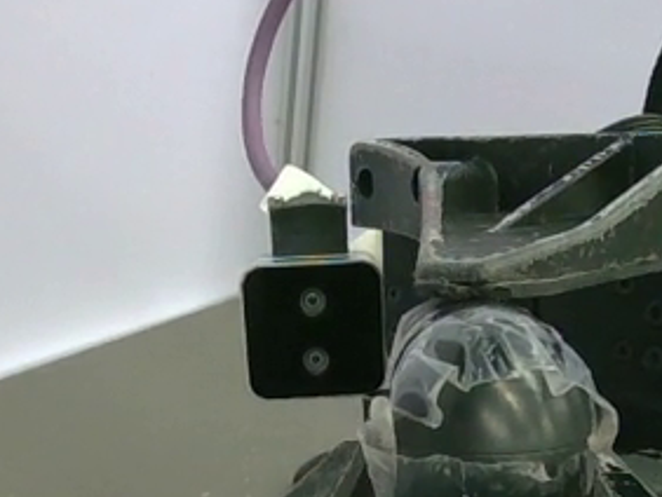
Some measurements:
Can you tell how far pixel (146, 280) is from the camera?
About 35.5 inches
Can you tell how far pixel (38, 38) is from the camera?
About 29.6 inches
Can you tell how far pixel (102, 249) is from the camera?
About 33.4 inches
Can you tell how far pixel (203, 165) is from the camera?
About 36.3 inches
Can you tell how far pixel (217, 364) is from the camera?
About 32.1 inches
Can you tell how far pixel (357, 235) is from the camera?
About 11.4 inches
